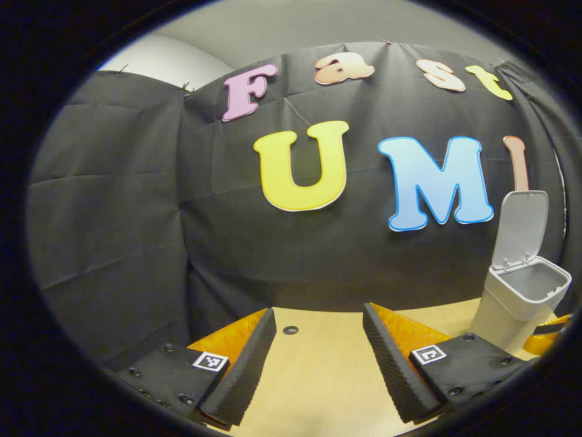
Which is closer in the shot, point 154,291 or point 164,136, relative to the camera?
point 154,291

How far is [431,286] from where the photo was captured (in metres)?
0.549

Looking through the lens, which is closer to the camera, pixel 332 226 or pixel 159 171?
pixel 332 226

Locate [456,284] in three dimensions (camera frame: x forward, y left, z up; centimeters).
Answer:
(50.8, -63.3, -29.3)

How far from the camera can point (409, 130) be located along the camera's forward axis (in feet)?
1.700

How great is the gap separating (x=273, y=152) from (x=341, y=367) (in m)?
0.874

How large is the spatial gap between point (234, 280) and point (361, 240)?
1.966 ft

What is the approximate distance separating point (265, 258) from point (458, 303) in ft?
2.868

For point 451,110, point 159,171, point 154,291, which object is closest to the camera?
point 451,110

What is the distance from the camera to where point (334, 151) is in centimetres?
63.1

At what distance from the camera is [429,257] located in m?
0.543

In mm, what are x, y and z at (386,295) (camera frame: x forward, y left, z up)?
(623, -358, -335)

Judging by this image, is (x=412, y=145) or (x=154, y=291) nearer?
(x=412, y=145)

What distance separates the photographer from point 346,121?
0.614 m

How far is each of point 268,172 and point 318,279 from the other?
1.654 ft

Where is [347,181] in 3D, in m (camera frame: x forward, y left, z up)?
(0.632, -0.190, 0.146)

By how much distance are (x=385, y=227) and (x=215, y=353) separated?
63.8 cm

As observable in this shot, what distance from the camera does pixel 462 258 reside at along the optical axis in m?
0.490

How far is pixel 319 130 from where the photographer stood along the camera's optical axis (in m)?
0.645

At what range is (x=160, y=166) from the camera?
0.824 m

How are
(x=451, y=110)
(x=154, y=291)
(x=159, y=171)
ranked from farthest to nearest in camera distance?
1. (x=159, y=171)
2. (x=154, y=291)
3. (x=451, y=110)

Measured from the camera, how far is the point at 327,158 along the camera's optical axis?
0.643 metres

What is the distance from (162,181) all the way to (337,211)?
0.875m
